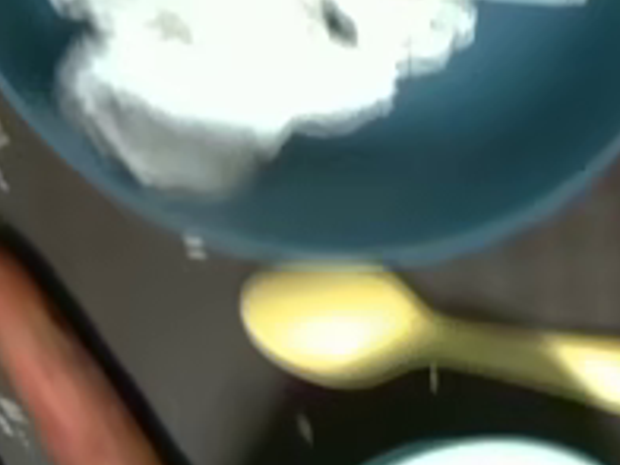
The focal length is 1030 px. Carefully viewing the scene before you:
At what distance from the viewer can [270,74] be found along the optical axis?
0.870 ft

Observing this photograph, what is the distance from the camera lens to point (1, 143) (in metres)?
0.293

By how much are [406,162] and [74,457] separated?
0.118 m

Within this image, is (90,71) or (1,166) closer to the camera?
(90,71)

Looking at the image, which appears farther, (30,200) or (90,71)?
(30,200)

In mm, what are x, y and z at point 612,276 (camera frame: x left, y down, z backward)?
(-96, 14, -318)

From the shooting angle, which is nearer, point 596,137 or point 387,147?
point 596,137

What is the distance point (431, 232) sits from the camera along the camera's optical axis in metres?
0.276

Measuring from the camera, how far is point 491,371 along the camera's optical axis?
313mm

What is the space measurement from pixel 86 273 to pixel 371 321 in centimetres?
7.9

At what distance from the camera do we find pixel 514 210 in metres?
0.272

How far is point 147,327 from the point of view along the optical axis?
0.300 metres

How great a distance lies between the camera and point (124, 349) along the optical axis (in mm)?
300

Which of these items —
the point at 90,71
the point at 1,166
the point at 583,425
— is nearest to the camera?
the point at 90,71

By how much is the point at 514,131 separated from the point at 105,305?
0.408 feet

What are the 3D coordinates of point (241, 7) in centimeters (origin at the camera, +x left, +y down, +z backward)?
(1.6, -5.6, -25.7)

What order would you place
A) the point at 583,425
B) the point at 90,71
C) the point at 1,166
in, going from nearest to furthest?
the point at 90,71, the point at 1,166, the point at 583,425

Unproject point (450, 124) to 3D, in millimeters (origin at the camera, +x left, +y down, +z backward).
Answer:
(-43, -32, -305)

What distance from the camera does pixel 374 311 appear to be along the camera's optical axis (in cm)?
30.0

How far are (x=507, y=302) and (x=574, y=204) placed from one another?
0.037m

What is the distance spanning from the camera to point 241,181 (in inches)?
11.15

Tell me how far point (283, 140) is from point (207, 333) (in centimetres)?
5.8

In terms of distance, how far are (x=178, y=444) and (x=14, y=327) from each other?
0.187ft
